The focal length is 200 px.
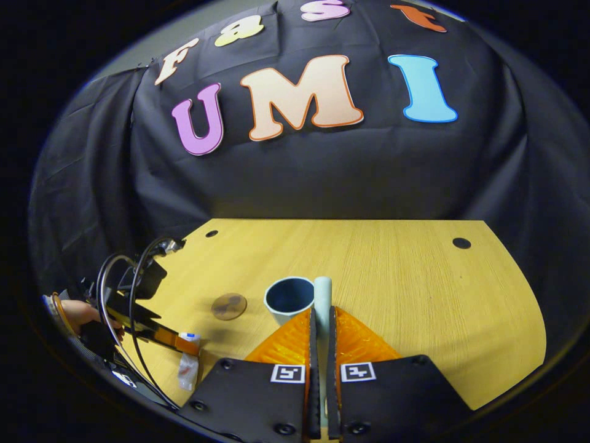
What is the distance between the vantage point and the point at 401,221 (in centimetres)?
54.6

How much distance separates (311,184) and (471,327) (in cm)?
59.7

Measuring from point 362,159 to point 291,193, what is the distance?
0.875ft

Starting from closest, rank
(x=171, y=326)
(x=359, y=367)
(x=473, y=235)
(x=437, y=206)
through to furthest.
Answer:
(x=359, y=367)
(x=171, y=326)
(x=473, y=235)
(x=437, y=206)

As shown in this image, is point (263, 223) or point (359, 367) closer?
point (359, 367)

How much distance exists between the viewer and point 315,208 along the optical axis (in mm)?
660

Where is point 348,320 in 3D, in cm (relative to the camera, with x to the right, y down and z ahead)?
(3.4, 7.4, 11.3)

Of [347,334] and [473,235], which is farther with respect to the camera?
[473,235]

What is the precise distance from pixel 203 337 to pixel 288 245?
0.359 metres

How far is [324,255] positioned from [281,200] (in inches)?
12.12

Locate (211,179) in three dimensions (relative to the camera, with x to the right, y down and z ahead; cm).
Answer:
(-35.6, -19.9, 76.2)

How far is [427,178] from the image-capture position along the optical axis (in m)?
0.463

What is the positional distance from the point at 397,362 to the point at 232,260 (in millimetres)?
536

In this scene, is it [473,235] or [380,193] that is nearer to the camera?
[473,235]

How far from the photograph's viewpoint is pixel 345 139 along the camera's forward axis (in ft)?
1.691

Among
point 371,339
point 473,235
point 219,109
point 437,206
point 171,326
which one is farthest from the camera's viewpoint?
point 219,109

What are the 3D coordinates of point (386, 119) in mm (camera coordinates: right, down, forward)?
(242, -328, 438)

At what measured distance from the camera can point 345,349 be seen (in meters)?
0.078

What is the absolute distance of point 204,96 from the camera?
1.831 feet

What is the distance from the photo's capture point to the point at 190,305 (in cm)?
37.9

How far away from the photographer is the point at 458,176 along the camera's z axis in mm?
412

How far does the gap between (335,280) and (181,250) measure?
600 millimetres

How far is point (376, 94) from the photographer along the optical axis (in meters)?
0.415
